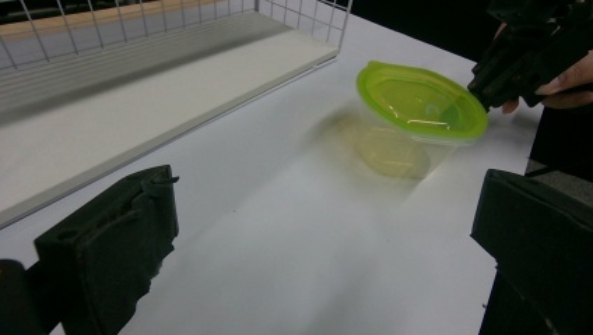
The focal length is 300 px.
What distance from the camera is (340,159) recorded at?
0.267m

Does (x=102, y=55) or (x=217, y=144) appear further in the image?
(x=102, y=55)

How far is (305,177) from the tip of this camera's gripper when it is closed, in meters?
0.132

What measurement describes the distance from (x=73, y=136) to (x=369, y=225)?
0.228m

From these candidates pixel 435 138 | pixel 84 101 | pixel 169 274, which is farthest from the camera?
pixel 84 101

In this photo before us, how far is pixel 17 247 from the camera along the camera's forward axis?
17.3 centimetres

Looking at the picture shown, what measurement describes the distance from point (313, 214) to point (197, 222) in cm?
8.1

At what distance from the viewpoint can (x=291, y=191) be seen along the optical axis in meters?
0.233

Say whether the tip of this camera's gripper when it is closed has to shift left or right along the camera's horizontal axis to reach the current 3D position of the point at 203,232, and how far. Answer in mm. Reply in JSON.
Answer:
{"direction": "left", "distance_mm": 70}

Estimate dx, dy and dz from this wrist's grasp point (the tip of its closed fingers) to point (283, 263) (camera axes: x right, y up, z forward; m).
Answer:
(-0.018, -0.052, 0.077)

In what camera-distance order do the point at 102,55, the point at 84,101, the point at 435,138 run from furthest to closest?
the point at 102,55 → the point at 84,101 → the point at 435,138

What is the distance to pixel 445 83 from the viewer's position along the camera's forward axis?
26.9 centimetres

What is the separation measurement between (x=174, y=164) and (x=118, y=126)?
0.179ft

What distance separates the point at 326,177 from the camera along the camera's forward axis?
24.9 centimetres

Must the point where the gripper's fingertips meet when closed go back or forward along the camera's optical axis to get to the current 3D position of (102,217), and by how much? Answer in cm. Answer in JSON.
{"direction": "back", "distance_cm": 5.1}

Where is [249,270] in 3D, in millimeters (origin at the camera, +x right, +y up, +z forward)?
(-28, -62, 184)

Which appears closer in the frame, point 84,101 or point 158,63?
point 84,101

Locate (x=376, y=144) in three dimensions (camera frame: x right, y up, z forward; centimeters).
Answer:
(7.1, 2.1, 27.1)

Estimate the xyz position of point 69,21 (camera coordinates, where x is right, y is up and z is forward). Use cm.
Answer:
(-26.9, 17.3, 35.6)

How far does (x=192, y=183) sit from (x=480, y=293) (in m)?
0.210

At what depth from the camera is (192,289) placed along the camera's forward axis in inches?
6.71

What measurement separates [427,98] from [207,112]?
197 mm

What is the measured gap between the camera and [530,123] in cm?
36.5

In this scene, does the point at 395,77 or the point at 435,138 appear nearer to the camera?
the point at 435,138

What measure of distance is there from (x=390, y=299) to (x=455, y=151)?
0.183m

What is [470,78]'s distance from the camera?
0.429 m

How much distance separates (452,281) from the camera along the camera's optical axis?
19.8 cm
